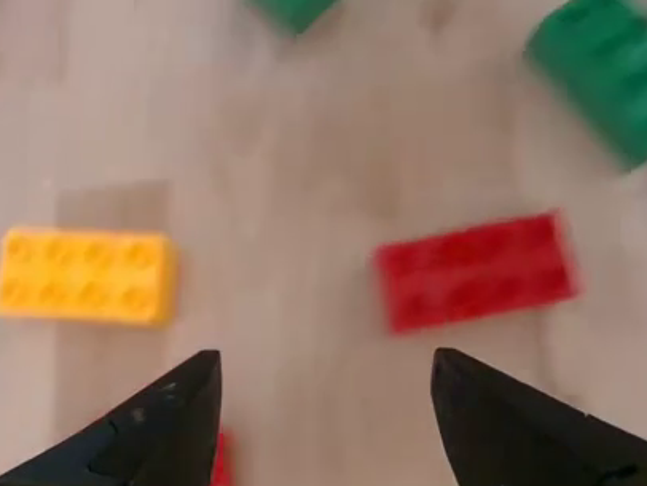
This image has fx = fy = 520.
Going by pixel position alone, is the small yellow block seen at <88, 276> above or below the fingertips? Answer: The small yellow block seen at <88, 276> appears above the fingertips in the 2D image.
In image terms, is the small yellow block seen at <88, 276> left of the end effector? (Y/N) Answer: Y
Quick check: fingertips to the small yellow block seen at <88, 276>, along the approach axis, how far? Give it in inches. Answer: The small yellow block seen at <88, 276> is 3.3 in ahead.
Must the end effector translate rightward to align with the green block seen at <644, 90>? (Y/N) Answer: Y
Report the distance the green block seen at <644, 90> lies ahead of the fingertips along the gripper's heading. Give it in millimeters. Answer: The green block seen at <644, 90> is 93 mm ahead.
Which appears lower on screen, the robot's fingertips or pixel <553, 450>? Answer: Pixel <553, 450> is lower in the shot.
